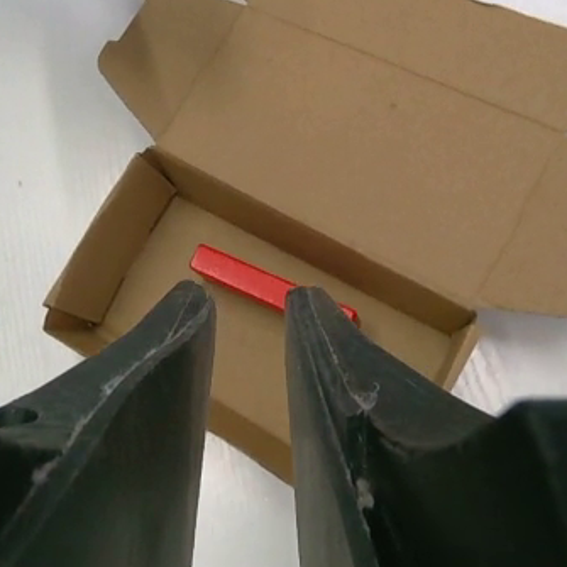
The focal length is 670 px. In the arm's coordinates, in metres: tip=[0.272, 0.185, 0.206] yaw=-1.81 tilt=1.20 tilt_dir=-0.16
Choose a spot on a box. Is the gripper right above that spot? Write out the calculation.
Box: pixel (361, 126)
Going straight down, the gripper lands at: (333, 373)
Offset right in the image: about 0.022 m
Offset up in the image: about 0.109 m
Image right, in the arm's axes = (cos(yaw), sin(yaw)) = (cos(-1.81), sin(-1.81)) = (-0.237, -0.972)
Image up, in the arm's axes = (-sin(yaw), cos(yaw)) = (0.972, -0.237)
Move = offset right * image right + offset up * image up = 0.022 * (-0.237, -0.972) + 0.109 * (0.972, -0.237) = (0.101, -0.047) m
New position = tip + move = (0.272, 0.185) + (0.101, -0.047) = (0.373, 0.138) m
Length of the move = sqrt(0.101^2 + (-0.047)^2) = 0.111 m
Lined up (within 0.02 m)? 0.111 >= 0.02, so no
